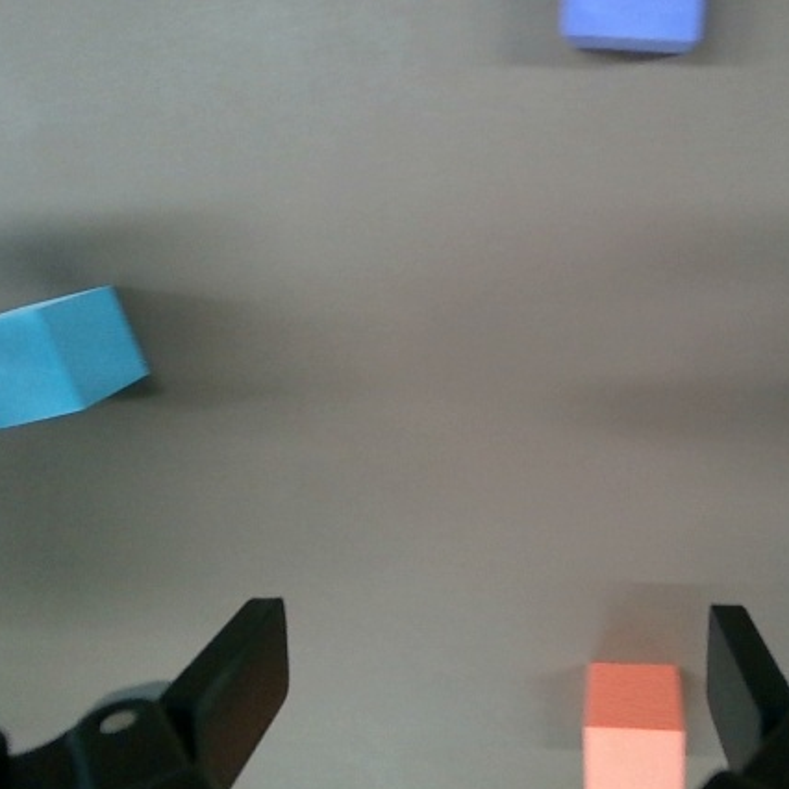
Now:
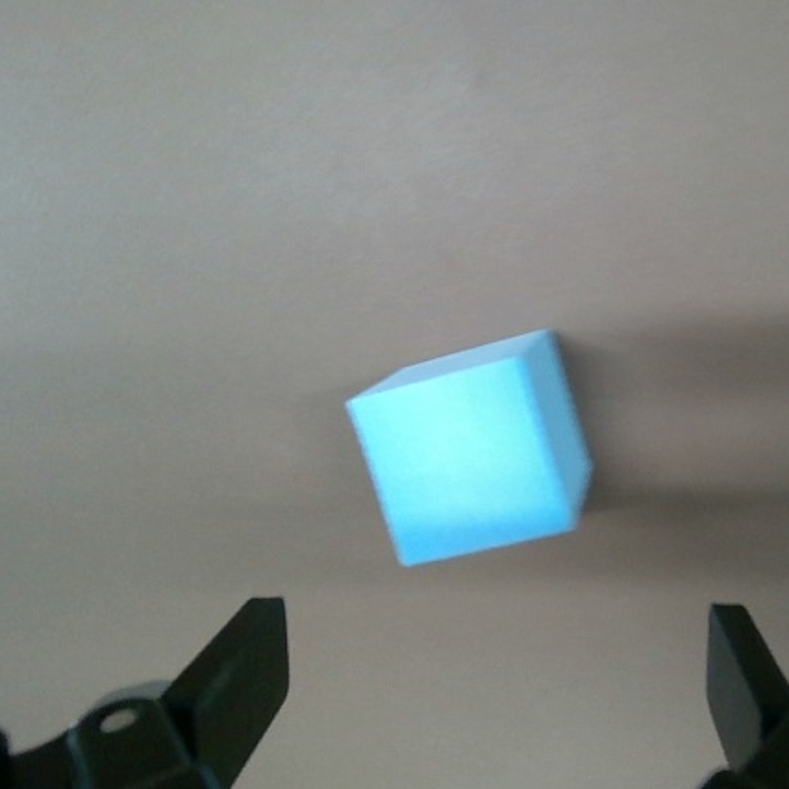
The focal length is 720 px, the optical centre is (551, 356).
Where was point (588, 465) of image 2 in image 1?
[144, 376]
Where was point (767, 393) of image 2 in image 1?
[245, 334]
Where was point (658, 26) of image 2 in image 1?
[145, 103]
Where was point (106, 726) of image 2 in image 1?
on the gripper
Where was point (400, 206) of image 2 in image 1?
[3, 208]
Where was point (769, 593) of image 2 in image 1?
[265, 457]
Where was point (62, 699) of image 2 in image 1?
out of view
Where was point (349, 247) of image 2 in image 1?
out of view
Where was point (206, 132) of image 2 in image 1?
out of view
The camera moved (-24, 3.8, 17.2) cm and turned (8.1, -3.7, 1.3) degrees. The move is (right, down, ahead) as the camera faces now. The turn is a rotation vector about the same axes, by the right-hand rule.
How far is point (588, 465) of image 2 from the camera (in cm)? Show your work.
In image 1: (144, 376)
Lens distortion: small
Without the rotation = (144, 376) rotated by (-8.1, 3.7, -1.3) degrees = (200, 485)
Parallax in x = 200 − 588 = -388 px
Pixels from centre = 200 − 551 = -351 px
Depth = (focal length × move right − pixels from centre × move ahead) ÷ parallax = (720 × (-24) − (-351) × 17.2) ÷ (-388) = (-17280 − (-6037.2)) ÷ (-388) = -11242.8 ÷ (-388) = 29.0 cm
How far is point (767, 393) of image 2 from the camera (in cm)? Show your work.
In image 1: (245, 334)
Lens distortion: small
Without the rotation = (245, 334) rotated by (-8.1, 3.7, -1.3) degrees = (298, 442)
Parallax in x = 298 − 767 = -469 px
Pixels from centre = 298 − 551 = -253 px
Depth = (focal length × move right − pixels from centre × move ahead) ÷ parallax = (720 × (-24) − (-253) × 17.2) ÷ (-469) = (-17280 − (-4351.6)) ÷ (-469) = -12928.4 ÷ (-469) = 27.6 cm
